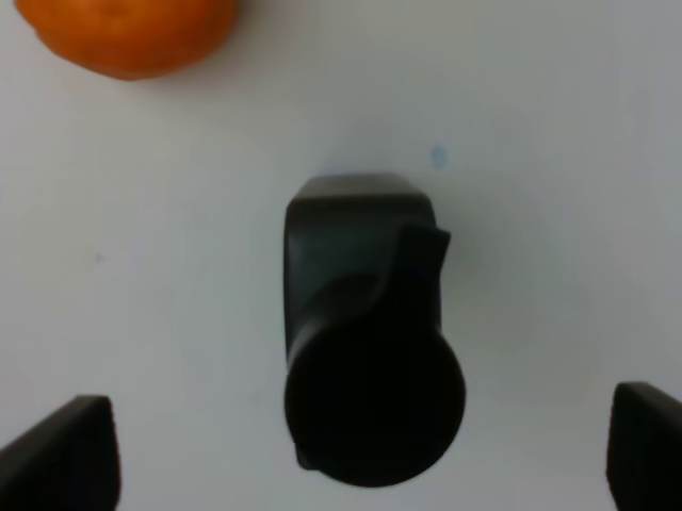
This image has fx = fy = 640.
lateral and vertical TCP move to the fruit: Left: 6.4 cm / up: 6.2 cm
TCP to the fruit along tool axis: 9.4 cm
